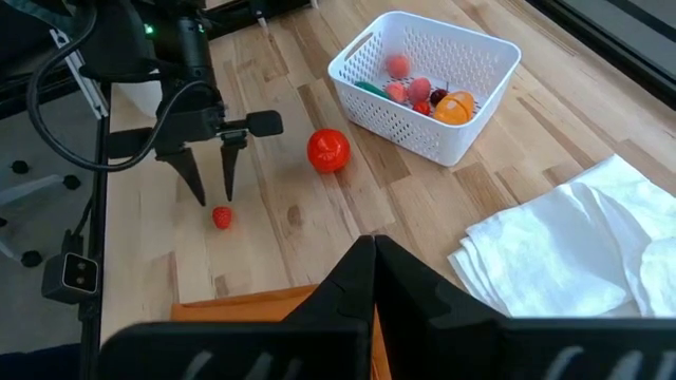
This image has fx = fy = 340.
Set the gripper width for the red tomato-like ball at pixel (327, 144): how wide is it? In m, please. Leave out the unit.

0.051

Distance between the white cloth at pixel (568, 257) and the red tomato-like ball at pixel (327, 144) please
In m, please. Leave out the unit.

0.284

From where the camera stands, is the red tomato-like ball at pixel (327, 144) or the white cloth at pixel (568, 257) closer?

white cloth

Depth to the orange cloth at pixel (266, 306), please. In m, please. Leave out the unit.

0.359

